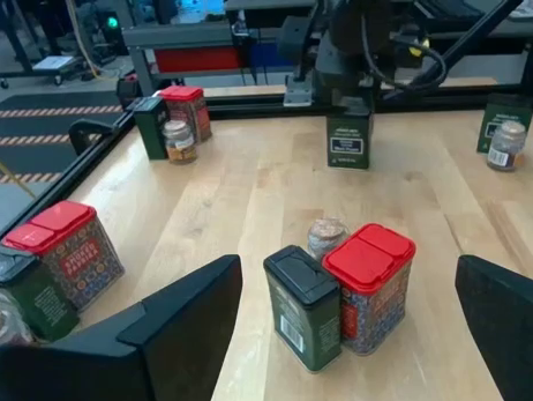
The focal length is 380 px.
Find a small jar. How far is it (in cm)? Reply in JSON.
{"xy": [324, 237], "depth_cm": 33.1}
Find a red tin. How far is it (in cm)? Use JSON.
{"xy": [370, 286], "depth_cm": 25.2}
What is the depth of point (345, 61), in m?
0.406
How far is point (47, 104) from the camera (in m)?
3.228
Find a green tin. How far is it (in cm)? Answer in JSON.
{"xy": [303, 305], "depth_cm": 24.4}
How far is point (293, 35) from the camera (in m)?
0.471
